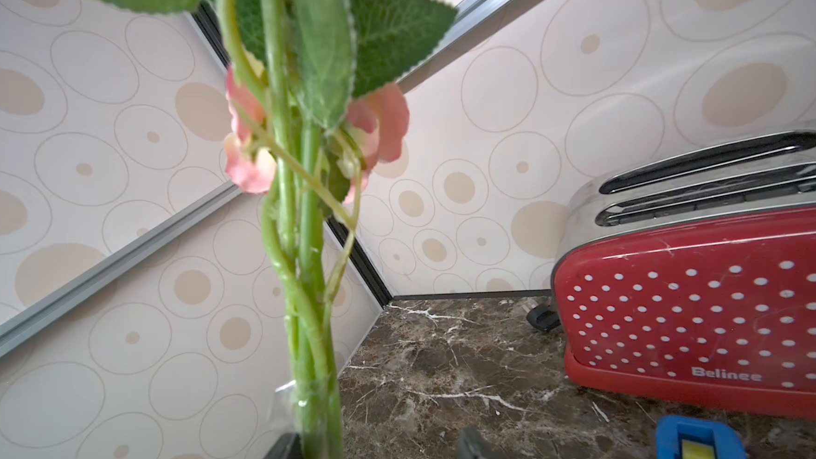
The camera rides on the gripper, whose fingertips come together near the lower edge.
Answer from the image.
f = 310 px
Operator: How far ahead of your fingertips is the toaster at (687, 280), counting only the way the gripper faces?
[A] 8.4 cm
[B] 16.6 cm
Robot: B
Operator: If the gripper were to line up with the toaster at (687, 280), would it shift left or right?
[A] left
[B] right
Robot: B
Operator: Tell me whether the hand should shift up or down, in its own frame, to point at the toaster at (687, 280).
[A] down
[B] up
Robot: A
